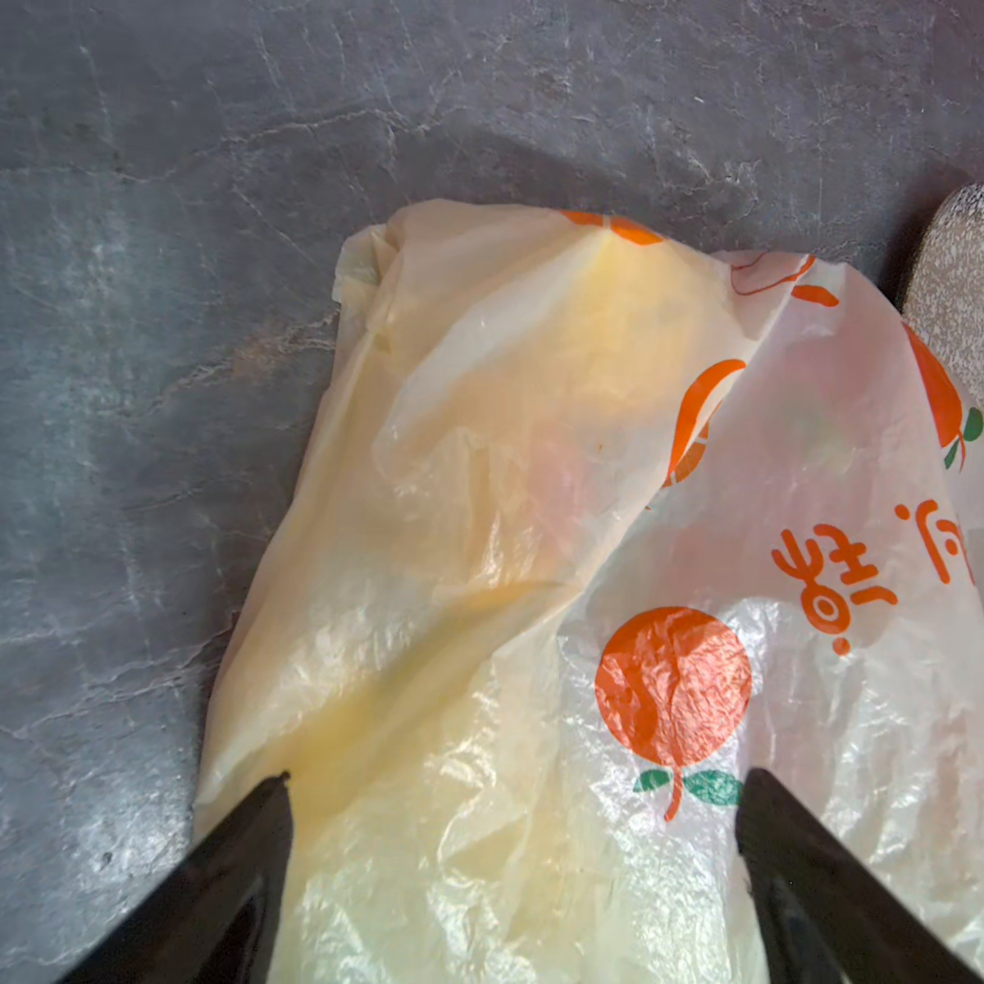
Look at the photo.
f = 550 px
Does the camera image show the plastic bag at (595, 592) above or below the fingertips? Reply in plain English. In the camera image, the plastic bag at (595, 592) is above the fingertips.
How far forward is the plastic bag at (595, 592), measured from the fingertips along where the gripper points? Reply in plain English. 57mm in the pointing direction.
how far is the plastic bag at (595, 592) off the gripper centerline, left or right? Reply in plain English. My estimate is 21mm to the right.
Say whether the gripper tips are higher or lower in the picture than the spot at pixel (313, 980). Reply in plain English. In the picture, the gripper tips appear higher than the spot at pixel (313, 980).
